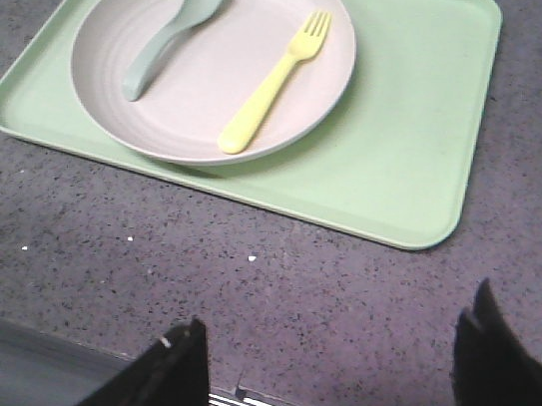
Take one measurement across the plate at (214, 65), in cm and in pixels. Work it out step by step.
Physical size ~ 21.3 cm
Edges: (72, 80), (348, 80)
Size in the image = 348 - 72 = 276 px
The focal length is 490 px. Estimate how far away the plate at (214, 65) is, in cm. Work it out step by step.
Distance = focal length * physical size / size in the image = 490 * 21.3 / 276 = 37.8 cm
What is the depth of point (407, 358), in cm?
31.1
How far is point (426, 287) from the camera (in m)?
0.331
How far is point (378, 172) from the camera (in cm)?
37.0
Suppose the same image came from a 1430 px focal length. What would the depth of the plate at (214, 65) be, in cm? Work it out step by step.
Distance = focal length * physical size / size in the image = 1430 * 21.3 / 276 = 110.4 cm
